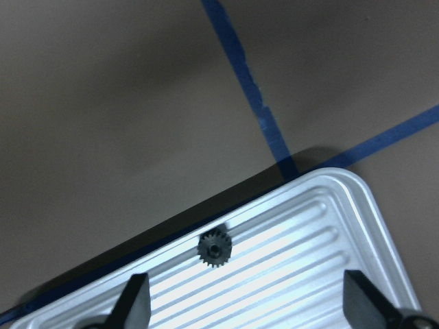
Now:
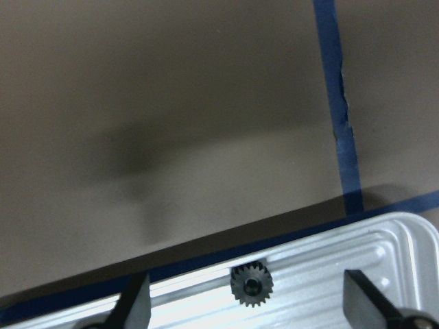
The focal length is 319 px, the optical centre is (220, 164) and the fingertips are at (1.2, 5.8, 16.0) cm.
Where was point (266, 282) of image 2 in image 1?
[226, 245]
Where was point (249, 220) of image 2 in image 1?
[203, 198]
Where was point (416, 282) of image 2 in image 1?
[362, 225]
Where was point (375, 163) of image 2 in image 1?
[297, 132]
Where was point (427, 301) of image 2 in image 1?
[376, 240]
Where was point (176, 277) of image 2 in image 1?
[152, 253]
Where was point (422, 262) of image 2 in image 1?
[361, 208]
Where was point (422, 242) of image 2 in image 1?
[356, 190]
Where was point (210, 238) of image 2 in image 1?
[174, 219]
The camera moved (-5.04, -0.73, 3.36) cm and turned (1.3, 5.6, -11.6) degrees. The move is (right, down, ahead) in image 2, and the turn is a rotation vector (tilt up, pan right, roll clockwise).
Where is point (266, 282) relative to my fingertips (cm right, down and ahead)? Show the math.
Match in image 1: (226, 245)
Lens distortion: small
Corrected for the turn = (226, 245) rotated by (-1.3, -5.6, 11.6) degrees = (178, 250)
Shift in x = 178 - 266 = -88 px
Pixels from centre = 178 - 220 = -42 px
Depth = (focal length × move right - pixels from centre × move ahead) / shift = (319 × (-5.04) - (-42) × 3.36) / (-88) = (-1607.76 - (-141.12)) / (-88) = -1466.64 / (-88) = 16.7 cm
Right of the camera = (x - centre x) × depth / focal length = (266 - 220) × 16.7 / 319 = 2.4 cm
Down from the camera = (y - centre y) × depth / focal length = (282 - 164) × 16.7 / 319 = 6.2 cm
Offset = (right, down, depth) - fingertips = (2.4, 6.2, 16.7) - (1.2, 5.8, 16.0) = (1.2, 0.4, 0.7) cm
Would the fingertips close on that exact spot? maybe
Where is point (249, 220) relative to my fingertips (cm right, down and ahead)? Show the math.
Match in image 1: (203, 198)
Lens distortion: small
Corrected for the turn = (203, 198) rotated by (-1.3, -5.6, 11.6) degrees = (164, 198)
Shift in x = 164 - 249 = -85 px
Pixels from centre = 164 - 220 = -56 px
Depth = (focal length × move right - pixels from centre × move ahead) / shift = (319 × (-5.04) - (-56) × 3.36) / (-85) = (-1607.76 - (-188.16)) / (-85) = -1419.6 / (-85) = 16.7 cm
Right of the camera = (x - centre x) × depth / focal length = (249 - 220) × 16.7 / 319 = 1.5 cm
Down from the camera = (y - centre y) × depth / focal length = (220 - 164) × 16.7 / 319 = 2.9 cm
Offset = (right, down, depth) - fingertips = (1.5, 2.9, 16.7) - (1.2, 5.8, 16.0) = (0.3, -2.9, 0.7) cm
Would the fingertips close on that exact spot? no
